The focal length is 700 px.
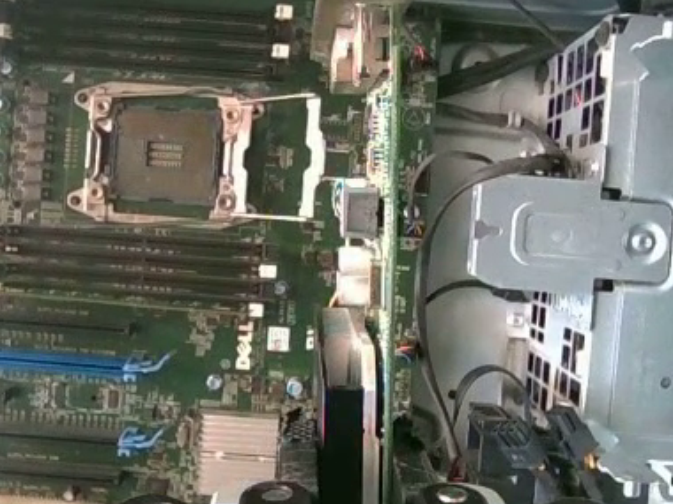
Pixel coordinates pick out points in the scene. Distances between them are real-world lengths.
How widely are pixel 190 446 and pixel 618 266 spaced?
0.238m

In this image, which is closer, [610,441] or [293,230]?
[610,441]

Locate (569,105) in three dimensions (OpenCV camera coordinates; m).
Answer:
(0.117, -0.074, 0.352)

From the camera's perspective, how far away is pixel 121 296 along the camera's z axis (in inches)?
14.72

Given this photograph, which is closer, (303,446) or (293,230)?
(303,446)

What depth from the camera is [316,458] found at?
0.130 metres

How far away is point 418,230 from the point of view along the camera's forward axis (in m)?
0.371

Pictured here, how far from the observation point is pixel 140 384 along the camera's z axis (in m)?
0.379

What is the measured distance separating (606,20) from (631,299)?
12.3 cm

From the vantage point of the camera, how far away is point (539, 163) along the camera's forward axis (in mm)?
312

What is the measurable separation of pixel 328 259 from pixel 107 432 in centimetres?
15.4

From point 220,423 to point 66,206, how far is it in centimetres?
14.4

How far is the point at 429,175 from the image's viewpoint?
1.245 ft

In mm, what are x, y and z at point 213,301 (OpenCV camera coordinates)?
(-66, 26, 375)

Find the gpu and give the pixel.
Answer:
(367,259)

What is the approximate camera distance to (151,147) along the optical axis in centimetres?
37.2

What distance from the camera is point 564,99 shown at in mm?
362
